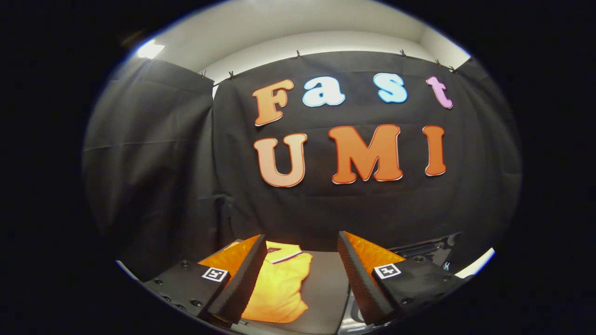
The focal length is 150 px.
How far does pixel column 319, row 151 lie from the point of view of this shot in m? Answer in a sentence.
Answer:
From the lens, pixel column 319, row 151 is about 0.744 m away.
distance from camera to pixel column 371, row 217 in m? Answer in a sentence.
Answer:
By my estimate, pixel column 371, row 217 is 0.707 m from the camera.
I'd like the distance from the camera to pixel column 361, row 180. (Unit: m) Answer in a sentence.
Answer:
Pixel column 361, row 180 appears at a camera distance of 0.705 m.
